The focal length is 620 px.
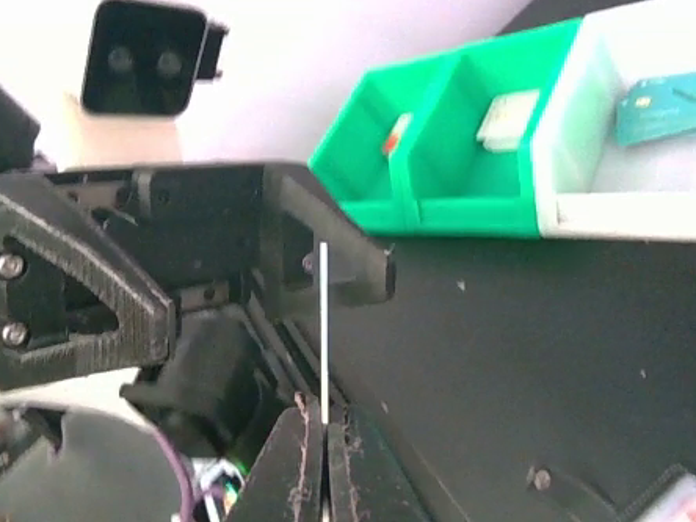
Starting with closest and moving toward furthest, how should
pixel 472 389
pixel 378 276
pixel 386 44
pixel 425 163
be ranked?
pixel 378 276, pixel 472 389, pixel 425 163, pixel 386 44

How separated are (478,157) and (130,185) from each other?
0.422 m

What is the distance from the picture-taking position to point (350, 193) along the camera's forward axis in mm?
631

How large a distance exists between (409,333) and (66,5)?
45.0 cm

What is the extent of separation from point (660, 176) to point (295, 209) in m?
0.328

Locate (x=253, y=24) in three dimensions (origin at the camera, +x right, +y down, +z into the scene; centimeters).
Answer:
(-10.3, -25.7, 64.6)

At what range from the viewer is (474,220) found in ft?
1.586

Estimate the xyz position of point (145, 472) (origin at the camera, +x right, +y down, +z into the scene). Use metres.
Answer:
(-0.193, 0.201, 0.582)

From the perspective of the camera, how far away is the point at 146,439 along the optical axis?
61.3cm

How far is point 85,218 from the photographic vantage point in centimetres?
16.7

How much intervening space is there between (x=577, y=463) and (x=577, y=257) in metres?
0.149

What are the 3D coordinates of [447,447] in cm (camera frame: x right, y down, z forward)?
(6.6, 12.4, 42.2)

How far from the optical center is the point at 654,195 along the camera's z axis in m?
0.392

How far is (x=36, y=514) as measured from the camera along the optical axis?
640 mm

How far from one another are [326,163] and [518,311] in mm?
252

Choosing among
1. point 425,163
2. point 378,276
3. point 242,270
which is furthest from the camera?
point 425,163

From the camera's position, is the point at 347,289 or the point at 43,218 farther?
the point at 347,289

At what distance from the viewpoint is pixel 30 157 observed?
0.830ft

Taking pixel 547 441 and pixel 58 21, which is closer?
pixel 547 441

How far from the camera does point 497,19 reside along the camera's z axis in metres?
0.769

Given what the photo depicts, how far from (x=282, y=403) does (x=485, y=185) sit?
0.257 metres

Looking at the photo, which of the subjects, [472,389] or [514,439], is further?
[472,389]

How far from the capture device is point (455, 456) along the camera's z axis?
414mm
